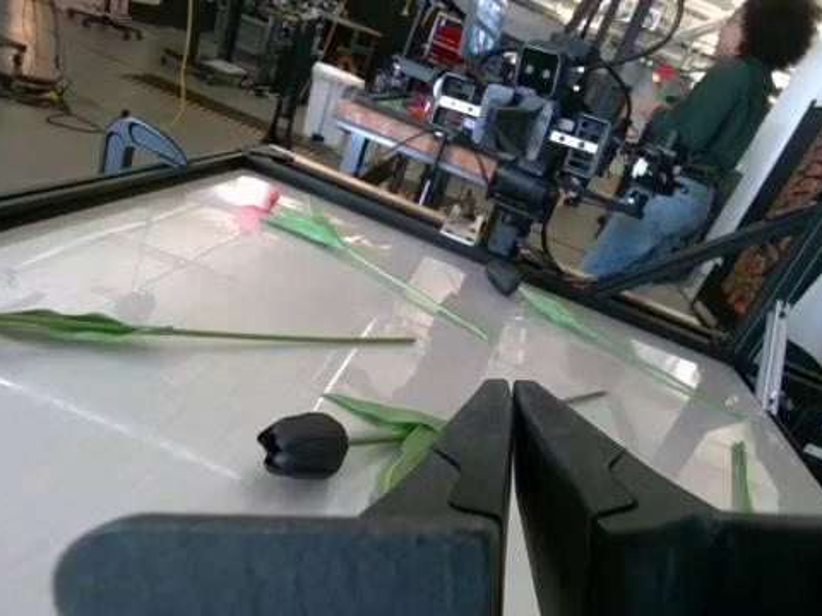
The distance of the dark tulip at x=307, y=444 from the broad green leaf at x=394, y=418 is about 3.3 inches.
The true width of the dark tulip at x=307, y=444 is 1.8 inches.
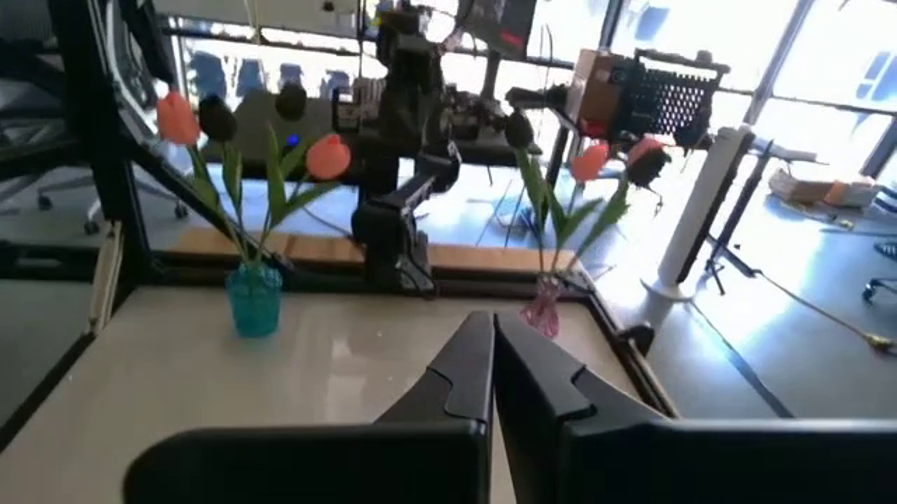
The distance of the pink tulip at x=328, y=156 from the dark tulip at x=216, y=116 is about 4.2 inches.
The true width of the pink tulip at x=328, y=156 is 1.8 inches.
